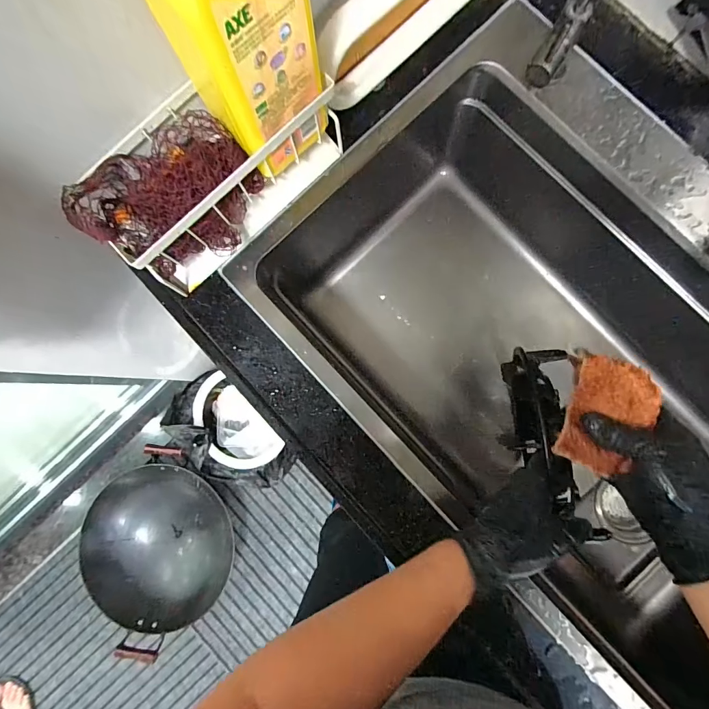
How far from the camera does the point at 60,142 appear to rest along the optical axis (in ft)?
1.442

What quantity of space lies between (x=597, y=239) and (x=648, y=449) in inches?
13.49

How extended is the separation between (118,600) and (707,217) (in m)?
1.413

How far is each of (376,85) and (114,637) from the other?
4.804ft

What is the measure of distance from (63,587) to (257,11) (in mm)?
1511

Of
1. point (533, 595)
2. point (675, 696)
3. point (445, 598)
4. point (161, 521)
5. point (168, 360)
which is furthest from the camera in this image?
point (161, 521)

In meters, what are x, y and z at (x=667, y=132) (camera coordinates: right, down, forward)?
(0.339, -0.240, 0.420)

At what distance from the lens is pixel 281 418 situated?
0.406m

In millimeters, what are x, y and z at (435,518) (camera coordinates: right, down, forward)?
(82, 165, 391)

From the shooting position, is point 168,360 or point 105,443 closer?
point 168,360

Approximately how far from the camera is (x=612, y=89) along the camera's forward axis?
0.423 metres

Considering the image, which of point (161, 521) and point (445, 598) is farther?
point (161, 521)

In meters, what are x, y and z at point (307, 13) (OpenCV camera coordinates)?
(-0.032, -0.230, 0.261)

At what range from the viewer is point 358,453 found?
404 millimetres

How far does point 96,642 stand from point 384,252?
4.556ft

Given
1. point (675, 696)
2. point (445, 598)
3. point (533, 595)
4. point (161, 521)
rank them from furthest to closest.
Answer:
point (161, 521) → point (675, 696) → point (533, 595) → point (445, 598)

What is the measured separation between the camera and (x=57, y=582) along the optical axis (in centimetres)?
114.4

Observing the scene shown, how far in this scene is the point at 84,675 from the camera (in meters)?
1.132

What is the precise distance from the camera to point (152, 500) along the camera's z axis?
3.655 ft

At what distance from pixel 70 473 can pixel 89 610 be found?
0.406m

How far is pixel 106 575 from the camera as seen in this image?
1.023m

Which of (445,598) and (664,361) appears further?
(664,361)

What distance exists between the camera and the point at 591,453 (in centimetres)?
34.5
